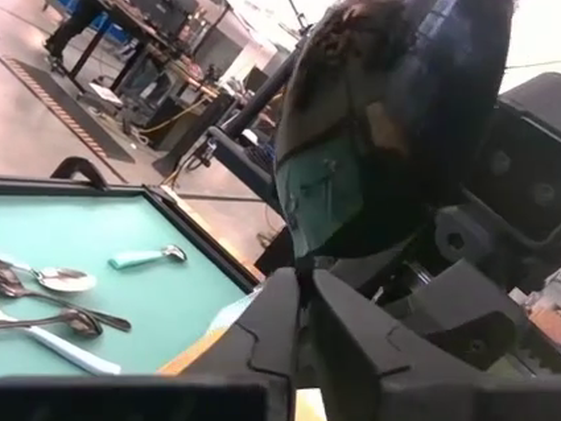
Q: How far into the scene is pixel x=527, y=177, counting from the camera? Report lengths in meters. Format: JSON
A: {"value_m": 0.150}
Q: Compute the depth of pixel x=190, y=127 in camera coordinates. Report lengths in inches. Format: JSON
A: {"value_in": 182.7}
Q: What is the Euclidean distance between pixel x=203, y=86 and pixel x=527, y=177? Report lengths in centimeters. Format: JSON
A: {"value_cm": 505.3}
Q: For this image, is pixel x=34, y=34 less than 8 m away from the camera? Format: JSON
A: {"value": true}
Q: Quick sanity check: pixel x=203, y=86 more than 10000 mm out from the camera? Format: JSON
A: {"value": false}
